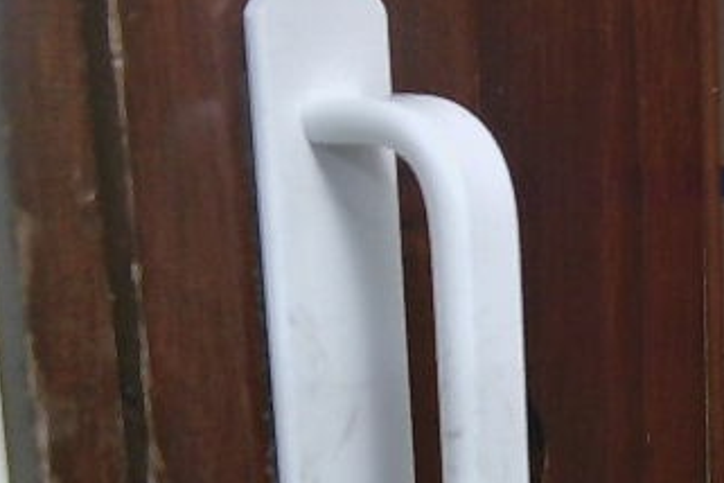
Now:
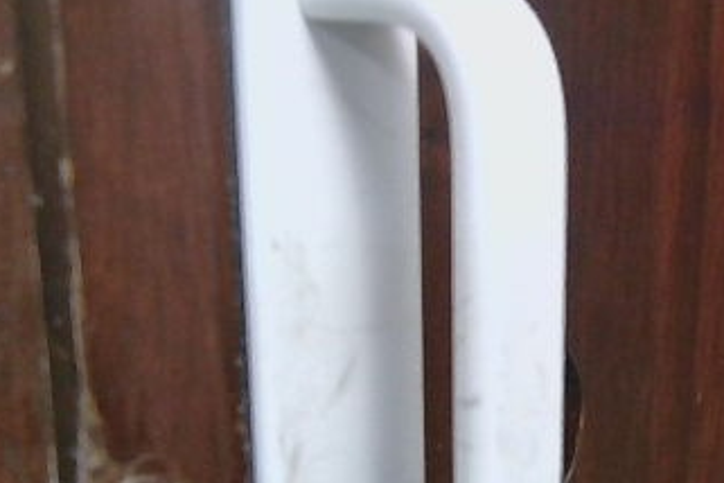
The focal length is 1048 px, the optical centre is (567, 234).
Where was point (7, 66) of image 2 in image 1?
[91, 195]
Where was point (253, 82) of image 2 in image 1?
[271, 194]
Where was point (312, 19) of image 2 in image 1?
[314, 143]
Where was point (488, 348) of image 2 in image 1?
[466, 391]
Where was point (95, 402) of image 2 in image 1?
[160, 453]
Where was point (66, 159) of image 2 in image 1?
[135, 263]
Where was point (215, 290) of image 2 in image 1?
[246, 359]
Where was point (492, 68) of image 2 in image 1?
[459, 176]
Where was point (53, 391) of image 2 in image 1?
[128, 444]
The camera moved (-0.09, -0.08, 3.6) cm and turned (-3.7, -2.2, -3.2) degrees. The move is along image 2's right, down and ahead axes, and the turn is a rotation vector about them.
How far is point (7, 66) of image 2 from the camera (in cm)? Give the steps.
Same point in image 1: (91, 195)
Lens distortion: small
Corrected for the turn = (91, 195) rotated by (3.7, 2.2, 3.2) degrees = (141, 103)
Disparity in x = 141 - 7 = 134 px
Pixels from centre = 141 - 567 = -426 px
Depth = (focal length * move right - pixels from centre * move ahead) / disparity = (1048 * (-0.09) - (-426) * 3.6) / 134 = (-94.32 - (-1533.6)) / 134 = 1439.28 / 134 = 10.7 cm
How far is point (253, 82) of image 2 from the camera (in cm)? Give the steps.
Same point in image 1: (271, 194)
Lens distortion: small
Corrected for the turn = (271, 194) rotated by (3.7, 2.2, 3.2) degrees = (317, 111)
Disparity in x = 317 - 253 = 64 px
Pixels from centre = 317 - 567 = -250 px
Depth = (focal length * move right - pixels from centre * move ahead) / disparity = (1048 * (-0.09) - (-250) * 3.6) / 64 = (-94.32 - (-900)) / 64 = 805.68 / 64 = 12.6 cm
